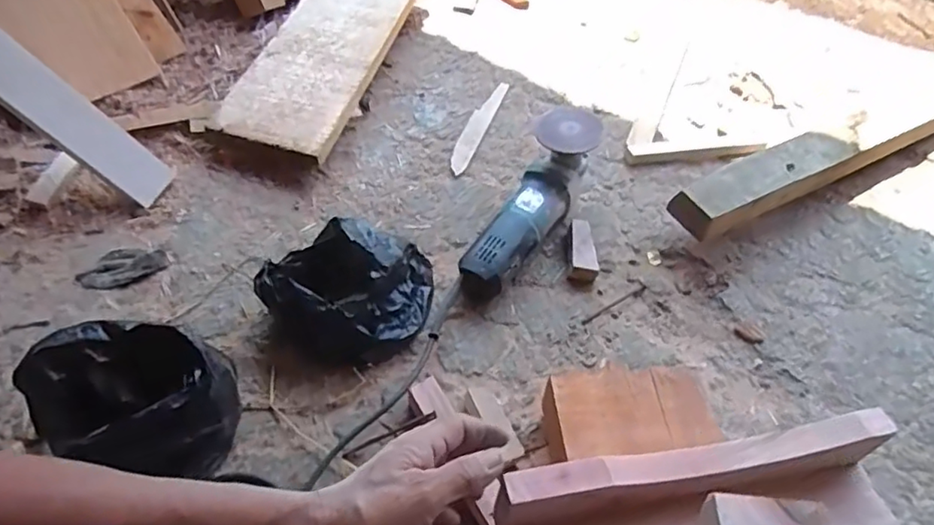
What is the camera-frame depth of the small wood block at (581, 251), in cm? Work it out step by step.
Opposite edges: (585, 220), (583, 283)
Real span parallel to the image plane ≈ 8.1 cm
Span in pixels = √((585 − 583)² + (283 − 220)²) = 63 px
Focal length ≈ 600 px
Depth = focal length × real span ÷ span in pixels = 600 × 8.1 ÷ 63 = 77.1 cm
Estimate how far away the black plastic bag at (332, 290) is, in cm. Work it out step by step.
Opposite edges: (253, 290), (433, 290)
Real span parallel to the image plane ≈ 20.0 cm
Span in pixels = 433 − 253 = 180 px
Depth = focal length × real span ÷ span in pixels = 600 × 20.0 ÷ 180 = 66.7 cm
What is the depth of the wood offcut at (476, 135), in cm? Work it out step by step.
Opposite edges: (503, 83), (454, 176)
Real span parallel to the image plane ≈ 16.4 cm
Span in pixels = √((503 − 454)² + (176 − 83)²) = 105 px
Depth = focal length × real span ÷ span in pixels = 600 × 16.4 ÷ 105 = 93.7 cm
